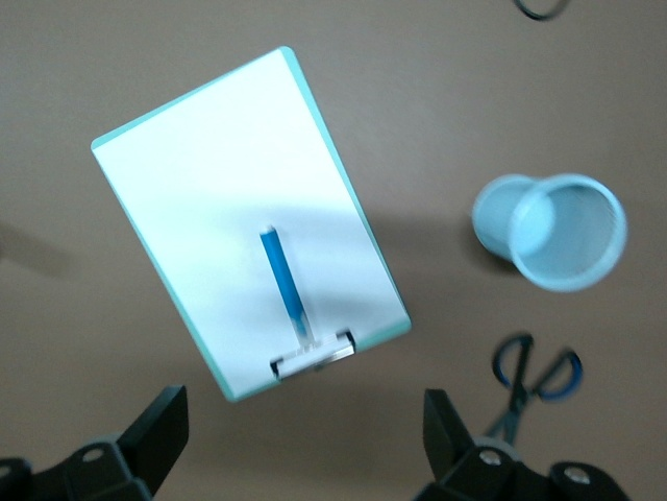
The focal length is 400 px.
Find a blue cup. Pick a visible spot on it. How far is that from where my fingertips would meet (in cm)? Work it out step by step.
Where the fingertips would meet: pixel (309, 399), depth ≈ 16.4 cm
Blue cup: pixel (559, 227), depth ≈ 38.9 cm
Forward = object depth - fingertip depth = 38.9 - 16.4 = 22.5 cm
Right of the fingertips ≈ 22.7 cm
Down from the fingertips ≈ -8.4 cm
Distance = sqrt(forward^2 + right^2 + down^2) = sqrt(22.5^2 + 22.7^2 + (-8.4)^2) = 33.0 cm
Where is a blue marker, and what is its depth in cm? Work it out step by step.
Location: (269, 239)
Edge pixels: (267, 230), (308, 346)
Size in pixels = sqrt((308 - 267)^2 + (346 - 230)^2) = 123 px
Real size ≈ 13.3 cm
Distance from the camera = focal length * real size / size in pixels = 400 * 13.3 / 123 = 43.3 cm
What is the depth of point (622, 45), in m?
0.378
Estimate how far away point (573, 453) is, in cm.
46.2
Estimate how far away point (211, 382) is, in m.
0.448
